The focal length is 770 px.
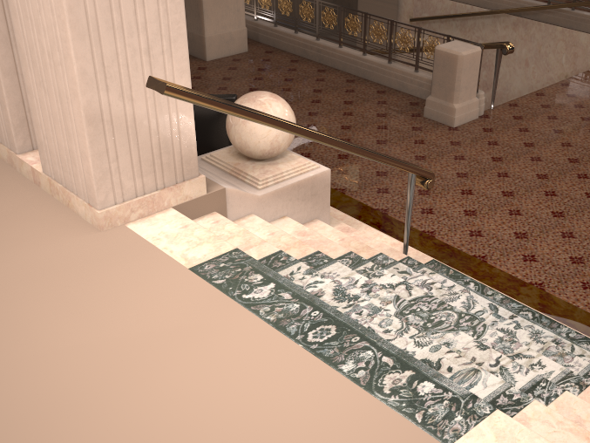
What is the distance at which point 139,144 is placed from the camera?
178 inches

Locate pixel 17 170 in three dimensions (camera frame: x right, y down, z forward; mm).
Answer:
(-1835, -331, 5253)

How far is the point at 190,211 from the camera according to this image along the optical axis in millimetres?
4909

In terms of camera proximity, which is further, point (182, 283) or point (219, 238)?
point (219, 238)

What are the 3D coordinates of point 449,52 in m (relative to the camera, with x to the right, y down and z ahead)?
(1.65, -1.80, 8.29)

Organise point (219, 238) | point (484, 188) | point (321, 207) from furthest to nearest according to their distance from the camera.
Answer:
point (484, 188) > point (321, 207) > point (219, 238)

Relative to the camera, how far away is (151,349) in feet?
11.7

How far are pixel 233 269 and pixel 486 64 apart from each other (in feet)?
34.5

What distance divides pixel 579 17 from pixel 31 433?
11197 mm

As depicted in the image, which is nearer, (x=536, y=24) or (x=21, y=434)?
(x=21, y=434)

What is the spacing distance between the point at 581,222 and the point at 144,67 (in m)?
4.10

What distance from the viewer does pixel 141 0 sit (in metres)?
4.21

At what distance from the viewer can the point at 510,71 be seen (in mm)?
13216

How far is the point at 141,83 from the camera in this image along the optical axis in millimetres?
4386

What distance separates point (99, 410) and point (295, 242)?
2021 mm

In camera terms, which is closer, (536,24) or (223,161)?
(223,161)

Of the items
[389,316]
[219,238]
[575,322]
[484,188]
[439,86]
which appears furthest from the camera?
[439,86]

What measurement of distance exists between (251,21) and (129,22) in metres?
7.45

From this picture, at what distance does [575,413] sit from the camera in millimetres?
3504

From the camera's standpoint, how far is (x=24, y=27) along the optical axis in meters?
4.41

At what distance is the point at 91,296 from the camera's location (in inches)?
155

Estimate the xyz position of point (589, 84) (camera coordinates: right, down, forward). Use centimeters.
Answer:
(379, -176, 982)

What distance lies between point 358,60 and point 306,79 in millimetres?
718
